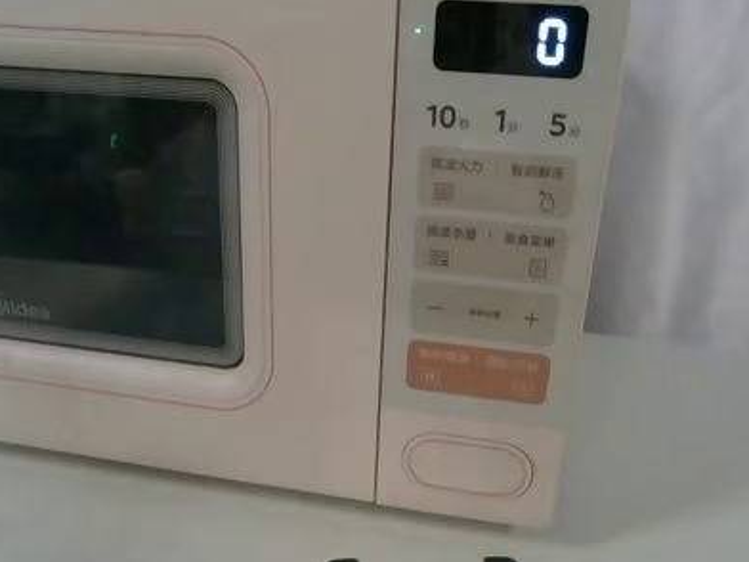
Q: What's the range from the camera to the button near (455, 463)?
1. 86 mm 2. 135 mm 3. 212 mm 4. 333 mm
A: 4
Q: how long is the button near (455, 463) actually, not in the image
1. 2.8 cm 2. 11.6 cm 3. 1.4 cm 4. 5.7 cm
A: 4
